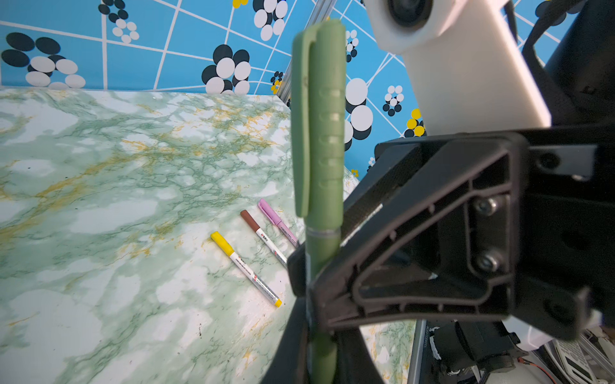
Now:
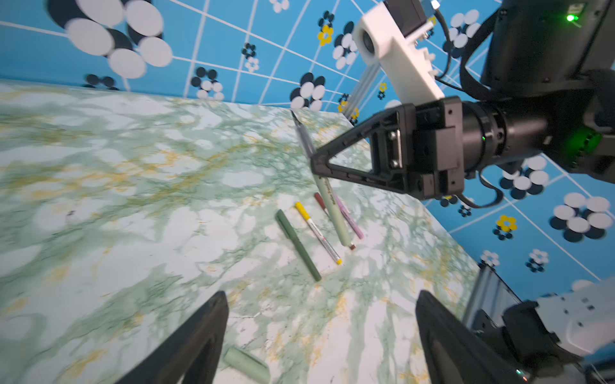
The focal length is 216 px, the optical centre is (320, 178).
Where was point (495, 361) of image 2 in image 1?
on the gripper
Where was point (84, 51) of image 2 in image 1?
out of view
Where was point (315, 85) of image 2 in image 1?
[236, 62]
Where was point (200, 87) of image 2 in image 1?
[30, 68]
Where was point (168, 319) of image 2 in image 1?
out of view
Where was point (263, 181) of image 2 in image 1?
[156, 211]
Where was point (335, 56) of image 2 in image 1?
[258, 24]
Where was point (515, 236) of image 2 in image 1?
hidden
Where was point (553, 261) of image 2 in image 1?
hidden
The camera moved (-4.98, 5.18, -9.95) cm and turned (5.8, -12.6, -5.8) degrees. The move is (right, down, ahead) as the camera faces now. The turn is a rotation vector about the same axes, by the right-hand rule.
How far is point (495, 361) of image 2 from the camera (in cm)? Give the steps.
In image 1: it moves with the camera, so can't triangulate
Estimated depth ~ 6.0 cm
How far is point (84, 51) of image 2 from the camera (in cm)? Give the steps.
In image 1: out of view, so can't triangulate
Estimated depth ~ 38.2 cm
